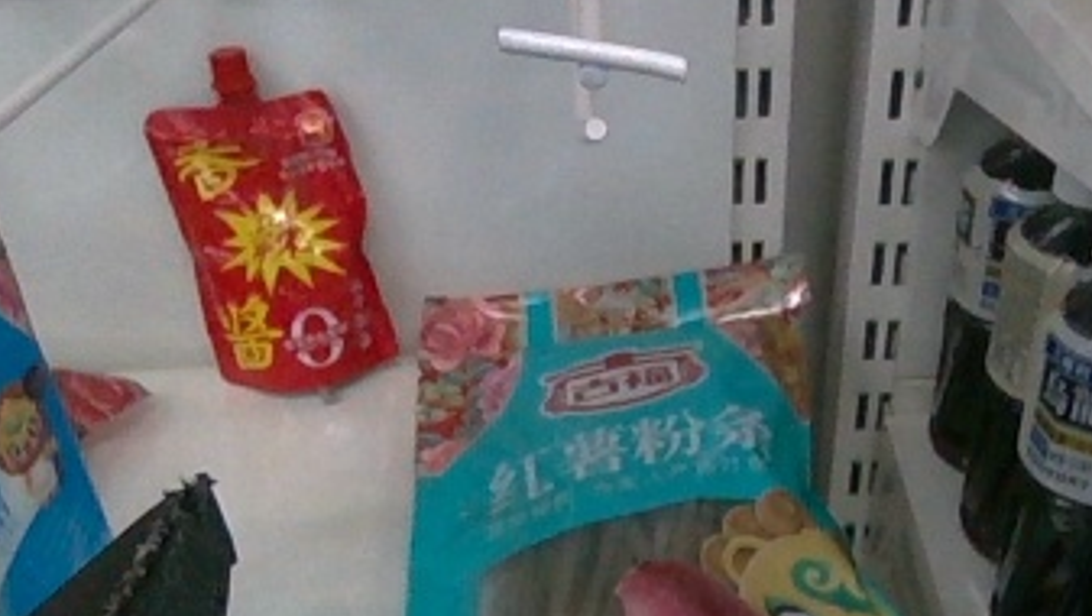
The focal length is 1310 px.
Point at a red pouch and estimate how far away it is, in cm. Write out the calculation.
Location: (260, 176)
Edge pixels: (218, 49), (324, 386)
Apparent span = sqrt((324 - 218)**2 + (386 - 49)**2) = 353 px
Actual span ~ 17.5 cm
Depth = focal length * actual span / apparent span = 1310 * 17.5 / 353 = 64.9 cm
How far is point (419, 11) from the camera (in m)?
0.605
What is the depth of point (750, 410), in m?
0.569
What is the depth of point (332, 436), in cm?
63.8
